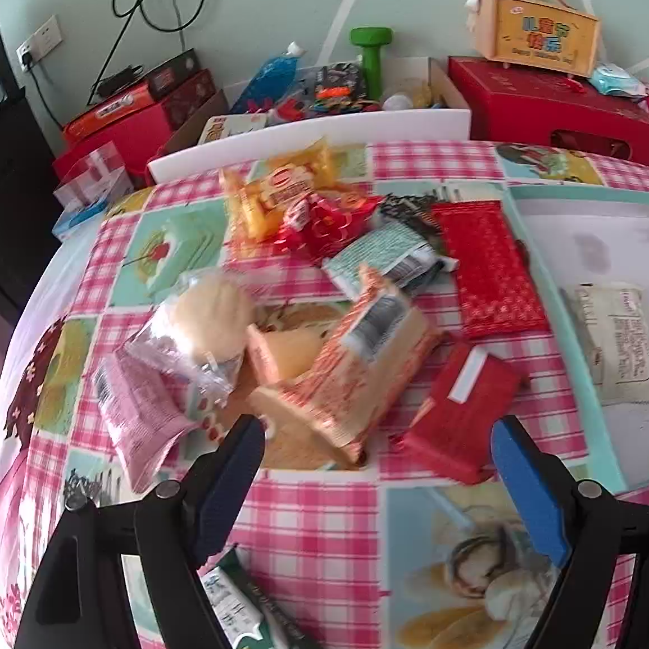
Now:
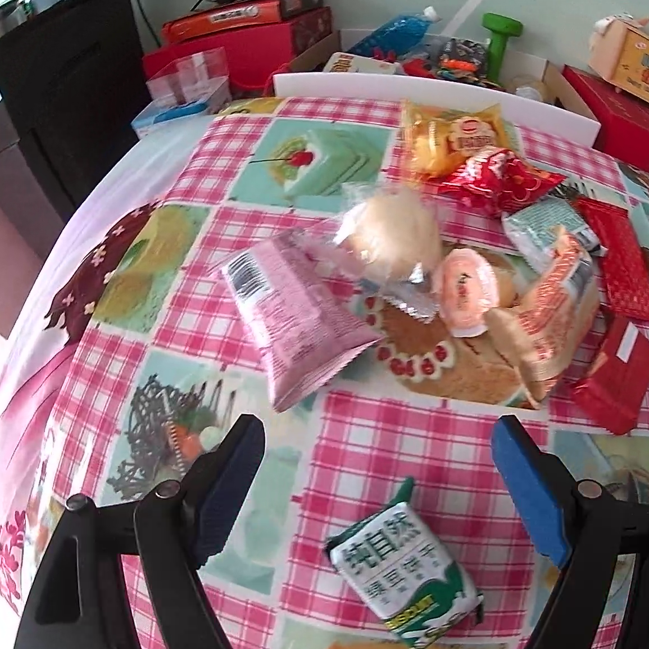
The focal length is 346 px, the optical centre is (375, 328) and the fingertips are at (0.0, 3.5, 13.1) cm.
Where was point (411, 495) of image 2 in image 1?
[239, 560]
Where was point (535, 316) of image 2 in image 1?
[302, 387]
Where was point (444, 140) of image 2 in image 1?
[256, 203]
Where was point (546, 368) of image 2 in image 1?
[338, 434]
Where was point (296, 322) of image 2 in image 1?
[126, 423]
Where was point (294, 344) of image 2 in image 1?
[128, 442]
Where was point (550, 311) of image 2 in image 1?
[319, 377]
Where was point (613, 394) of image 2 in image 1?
[441, 444]
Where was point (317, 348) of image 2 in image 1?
[144, 442]
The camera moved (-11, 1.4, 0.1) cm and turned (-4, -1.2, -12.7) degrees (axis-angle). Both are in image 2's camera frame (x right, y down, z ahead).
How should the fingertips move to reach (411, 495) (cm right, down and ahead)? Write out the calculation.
Same point in image 1: (239, 560)
Lens distortion: too large to triangulate
Estimated depth ~ 14.6 cm
Right of the camera ~ 1.6 cm
Down from the camera ~ 7.7 cm
Offset = (right, down, depth) - fingertips = (1.6, 7.7, 14.6) - (0.0, 3.5, 13.1) = (1.6, 4.2, 1.5) cm
Between the fingers? no
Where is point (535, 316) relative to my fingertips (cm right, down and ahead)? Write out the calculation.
Same point in image 1: (302, 387)
Lens distortion: small
With the camera's turn undone = (302, 387) rotated by (4, 1.2, 12.7) degrees = (302, 346)
Disparity in x = 302 - 535 = -233 px
Pixels from centre = 302 - 375 = -73 px
Depth = (focal length * move right - pixels from centre * move ahead) / disparity = (346 * (-11) - (-73) * 0.1) / (-233) = (-3806 - (-7.3)) / (-233) = -3798.7 / (-233) = 16.3 cm
Right of the camera ~ 8.1 cm
Down from the camera ~ -0.6 cm
Offset = (right, down, depth) - fingertips = (8.1, -0.6, 16.3) - (0.0, 3.5, 13.1) = (8.1, -4.1, 3.2) cm
Between the fingers? no
